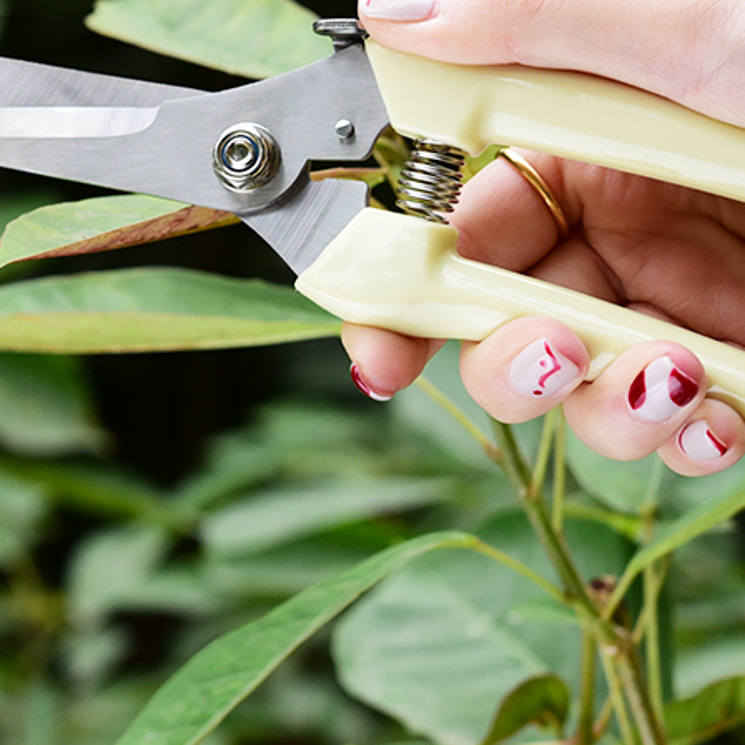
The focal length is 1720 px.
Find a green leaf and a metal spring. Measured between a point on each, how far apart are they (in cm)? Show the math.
Green leaf: at (128, 315), depth ≈ 30.6 cm
Metal spring: at (431, 180), depth ≈ 27.1 cm
Difference across the image ≈ 5.6 cm
Depth difference = 30.6 − 27.1 = 3.5 cm
Total distance = √(difference across the image² + depth difference²) = √(5.6² + 3.5²) = 6.6 cm
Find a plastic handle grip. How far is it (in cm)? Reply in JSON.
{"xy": [486, 298], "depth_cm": 26.9}
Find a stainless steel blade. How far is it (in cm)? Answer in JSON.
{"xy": [178, 142], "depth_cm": 27.7}
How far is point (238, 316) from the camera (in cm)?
31.5
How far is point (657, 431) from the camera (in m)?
0.262
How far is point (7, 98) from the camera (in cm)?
27.9
